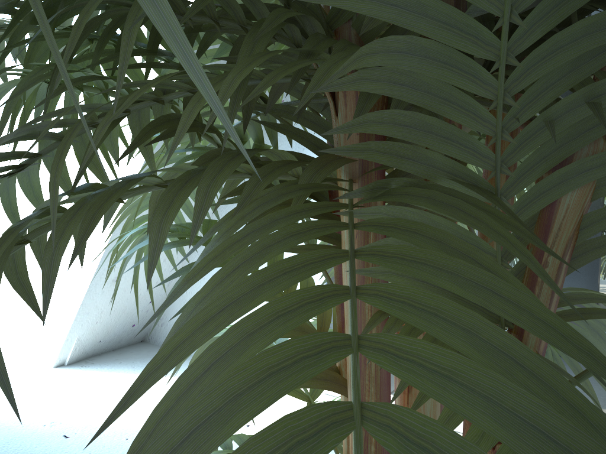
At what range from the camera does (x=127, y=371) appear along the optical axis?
6.80 feet

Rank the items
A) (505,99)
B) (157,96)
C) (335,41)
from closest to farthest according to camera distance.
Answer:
(505,99) → (335,41) → (157,96)

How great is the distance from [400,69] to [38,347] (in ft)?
7.61

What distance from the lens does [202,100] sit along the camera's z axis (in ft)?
0.74

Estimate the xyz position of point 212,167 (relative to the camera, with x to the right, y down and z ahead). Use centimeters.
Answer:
(-5, -3, 28)

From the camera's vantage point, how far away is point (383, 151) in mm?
239

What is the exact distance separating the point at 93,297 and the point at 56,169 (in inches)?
74.0

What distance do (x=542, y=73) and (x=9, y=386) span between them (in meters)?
0.28

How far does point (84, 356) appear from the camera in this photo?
2.20 m

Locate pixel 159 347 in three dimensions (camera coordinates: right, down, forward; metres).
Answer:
(-0.65, 0.54, 2.37)

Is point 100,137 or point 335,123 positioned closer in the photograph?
point 100,137

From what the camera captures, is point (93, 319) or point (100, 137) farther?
point (93, 319)

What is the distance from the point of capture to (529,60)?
209 mm

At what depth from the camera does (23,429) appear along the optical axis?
1591 mm

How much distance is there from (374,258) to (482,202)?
68 mm

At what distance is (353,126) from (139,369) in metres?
2.09

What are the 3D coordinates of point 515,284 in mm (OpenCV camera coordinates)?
(77, 21, 191)

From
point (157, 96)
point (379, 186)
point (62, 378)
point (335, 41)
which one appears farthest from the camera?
point (62, 378)

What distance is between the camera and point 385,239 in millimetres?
264

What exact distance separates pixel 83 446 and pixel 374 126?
5.17 ft

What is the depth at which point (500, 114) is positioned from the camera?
0.73 ft

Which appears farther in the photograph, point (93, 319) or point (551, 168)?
point (93, 319)

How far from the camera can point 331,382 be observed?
37 cm
